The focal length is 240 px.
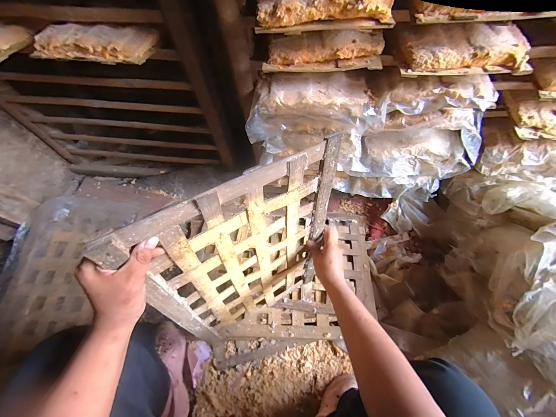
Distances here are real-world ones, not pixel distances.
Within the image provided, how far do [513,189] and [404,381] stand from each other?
66.2cm

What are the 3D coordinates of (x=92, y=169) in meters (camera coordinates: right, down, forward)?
(-0.722, -0.153, 0.941)

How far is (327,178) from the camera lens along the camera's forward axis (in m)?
0.39

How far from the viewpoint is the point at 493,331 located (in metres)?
0.55

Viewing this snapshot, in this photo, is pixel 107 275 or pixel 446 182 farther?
pixel 446 182

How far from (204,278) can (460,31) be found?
63.4 cm

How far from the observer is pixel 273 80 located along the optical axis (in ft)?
1.74

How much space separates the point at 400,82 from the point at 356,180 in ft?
1.04

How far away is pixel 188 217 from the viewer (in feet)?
0.94

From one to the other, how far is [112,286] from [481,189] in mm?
902

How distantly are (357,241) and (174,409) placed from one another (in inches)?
26.84

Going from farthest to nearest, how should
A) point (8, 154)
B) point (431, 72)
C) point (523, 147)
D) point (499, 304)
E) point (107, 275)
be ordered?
point (8, 154), point (523, 147), point (499, 304), point (431, 72), point (107, 275)

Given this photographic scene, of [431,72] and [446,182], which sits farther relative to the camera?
[446,182]

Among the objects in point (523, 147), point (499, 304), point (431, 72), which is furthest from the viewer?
point (523, 147)

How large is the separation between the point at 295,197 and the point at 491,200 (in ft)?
2.15

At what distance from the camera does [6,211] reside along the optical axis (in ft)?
2.29

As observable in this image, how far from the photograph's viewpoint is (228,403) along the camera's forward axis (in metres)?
0.67

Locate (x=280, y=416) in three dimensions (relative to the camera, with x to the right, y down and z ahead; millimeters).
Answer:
(8, 530, 616)

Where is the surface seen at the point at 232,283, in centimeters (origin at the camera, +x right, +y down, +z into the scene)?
(-8.9, 14.8, 47.7)

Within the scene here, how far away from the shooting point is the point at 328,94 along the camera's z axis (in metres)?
0.51

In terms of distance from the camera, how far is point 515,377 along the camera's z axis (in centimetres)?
50.0

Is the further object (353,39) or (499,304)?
(499,304)

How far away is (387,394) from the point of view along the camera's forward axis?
316 mm
